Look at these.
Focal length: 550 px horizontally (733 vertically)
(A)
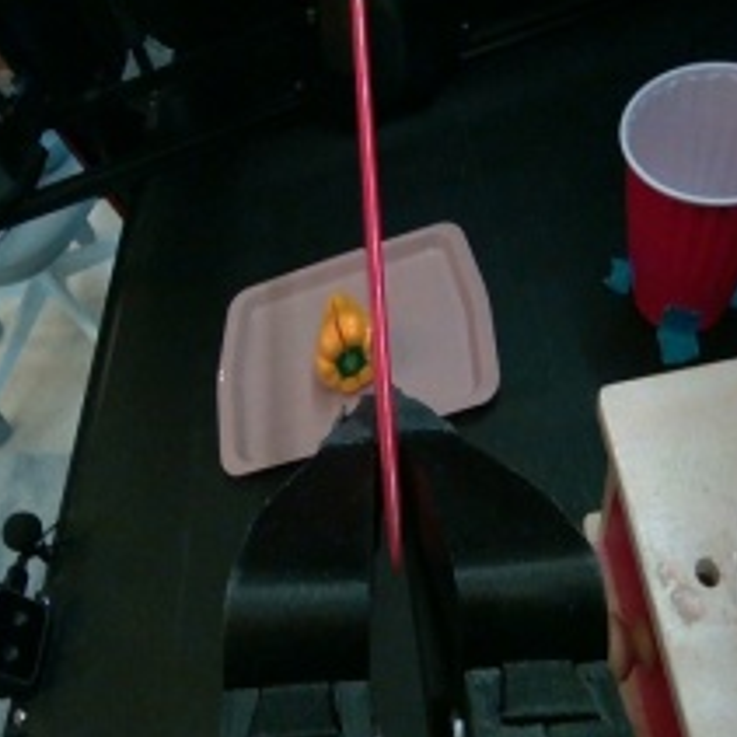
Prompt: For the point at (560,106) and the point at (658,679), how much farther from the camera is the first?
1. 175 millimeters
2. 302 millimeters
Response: 2. 302 millimeters

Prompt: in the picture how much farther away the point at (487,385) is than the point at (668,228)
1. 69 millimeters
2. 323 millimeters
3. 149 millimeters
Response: 1. 69 millimeters

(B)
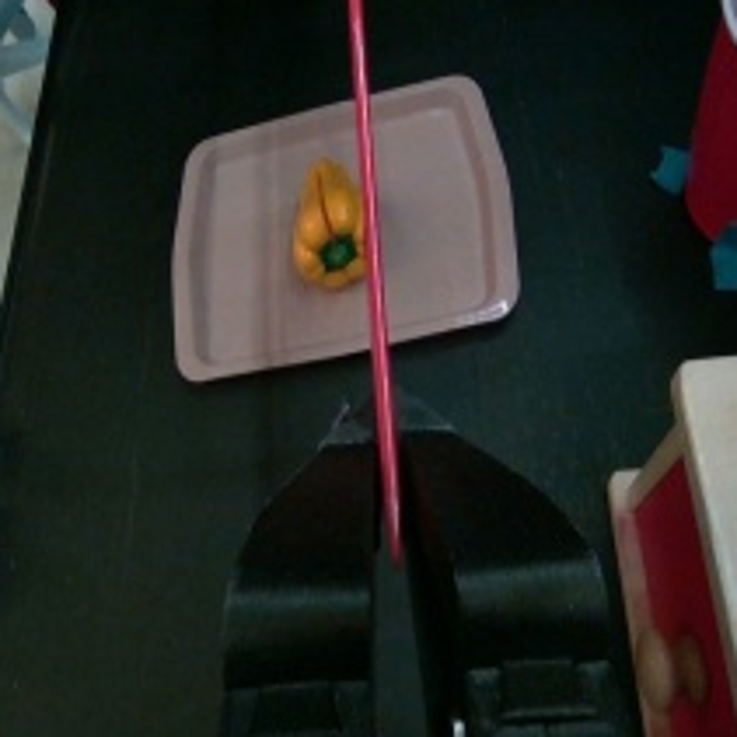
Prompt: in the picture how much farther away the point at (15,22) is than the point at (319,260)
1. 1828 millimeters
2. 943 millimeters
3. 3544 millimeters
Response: 2. 943 millimeters

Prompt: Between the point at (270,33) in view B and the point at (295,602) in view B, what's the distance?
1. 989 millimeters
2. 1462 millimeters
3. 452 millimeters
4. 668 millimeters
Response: 3. 452 millimeters

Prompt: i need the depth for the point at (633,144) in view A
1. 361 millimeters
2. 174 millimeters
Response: 1. 361 millimeters

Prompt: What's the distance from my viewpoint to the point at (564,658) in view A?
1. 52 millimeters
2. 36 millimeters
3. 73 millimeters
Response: 3. 73 millimeters

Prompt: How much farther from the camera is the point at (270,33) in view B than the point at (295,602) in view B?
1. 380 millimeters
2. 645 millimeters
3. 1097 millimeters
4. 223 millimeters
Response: 1. 380 millimeters

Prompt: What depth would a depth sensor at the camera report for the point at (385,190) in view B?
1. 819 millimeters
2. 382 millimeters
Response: 2. 382 millimeters

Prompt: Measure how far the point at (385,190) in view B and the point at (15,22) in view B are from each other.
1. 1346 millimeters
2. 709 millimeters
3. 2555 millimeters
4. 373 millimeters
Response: 1. 1346 millimeters

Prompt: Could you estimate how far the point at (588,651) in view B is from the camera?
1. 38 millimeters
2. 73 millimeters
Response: 2. 73 millimeters

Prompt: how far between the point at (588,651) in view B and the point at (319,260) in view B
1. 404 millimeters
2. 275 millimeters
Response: 2. 275 millimeters

